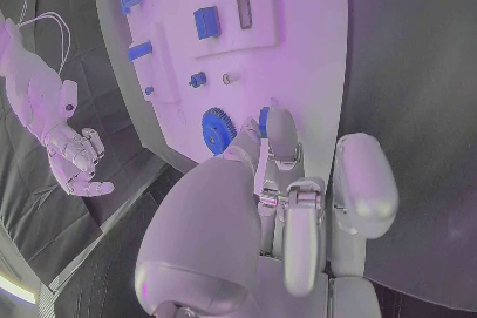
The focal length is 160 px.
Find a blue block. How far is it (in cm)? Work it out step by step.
Location: (206, 20)
Edge pixels: (204, 8), (210, 35)
Size in the image = sqrt((210 - 204)^2 + (35 - 8)^2) = 28 px
Physical size ≈ 2.0 cm
Distance from the camera = focal length * physical size / size in the image = 160 * 2.0 / 28 = 11.4 cm
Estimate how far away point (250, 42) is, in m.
0.120
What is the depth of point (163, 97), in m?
0.254
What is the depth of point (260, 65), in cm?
13.0
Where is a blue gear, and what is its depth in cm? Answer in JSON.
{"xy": [218, 129], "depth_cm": 18.9}
